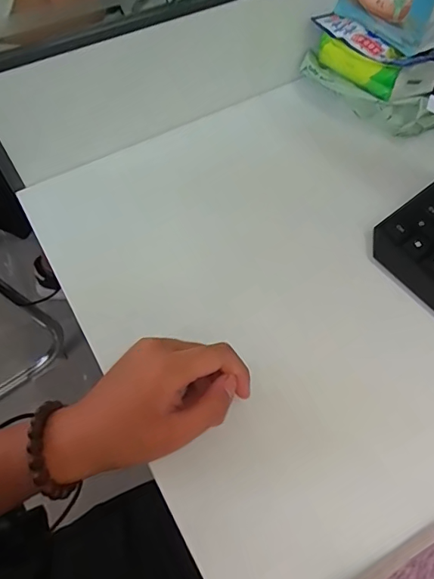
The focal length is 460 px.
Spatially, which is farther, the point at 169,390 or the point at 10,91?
the point at 10,91

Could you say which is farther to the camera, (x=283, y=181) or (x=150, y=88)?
(x=283, y=181)

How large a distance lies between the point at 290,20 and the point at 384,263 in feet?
1.098

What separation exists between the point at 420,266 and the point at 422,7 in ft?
0.956

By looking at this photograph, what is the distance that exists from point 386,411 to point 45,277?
1.167 meters

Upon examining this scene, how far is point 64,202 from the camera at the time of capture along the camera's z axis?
569mm

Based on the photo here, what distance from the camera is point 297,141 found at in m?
0.589

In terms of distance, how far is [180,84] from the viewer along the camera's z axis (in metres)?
0.536

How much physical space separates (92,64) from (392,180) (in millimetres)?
398

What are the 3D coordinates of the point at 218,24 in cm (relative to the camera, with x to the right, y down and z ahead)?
(0.1, -30.3, 49.8)

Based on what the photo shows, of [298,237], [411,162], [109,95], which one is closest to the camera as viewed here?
[109,95]

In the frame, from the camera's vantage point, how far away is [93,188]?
22.49 inches

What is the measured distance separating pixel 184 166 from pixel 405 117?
11.17 inches

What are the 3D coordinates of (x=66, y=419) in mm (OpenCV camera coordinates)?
(-106, 90, 349)

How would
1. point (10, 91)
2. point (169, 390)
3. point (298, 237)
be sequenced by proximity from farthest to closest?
1. point (298, 237)
2. point (10, 91)
3. point (169, 390)

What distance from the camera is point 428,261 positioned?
396 mm

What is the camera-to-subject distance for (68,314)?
1.375 m

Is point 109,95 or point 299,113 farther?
point 299,113

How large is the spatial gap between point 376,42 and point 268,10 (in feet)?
0.440

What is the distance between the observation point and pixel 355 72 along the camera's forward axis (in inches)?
20.28

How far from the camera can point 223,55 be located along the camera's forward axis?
52.8cm

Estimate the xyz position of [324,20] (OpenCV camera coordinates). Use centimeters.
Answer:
(13.6, -34.1, 54.0)

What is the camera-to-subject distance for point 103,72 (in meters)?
0.481
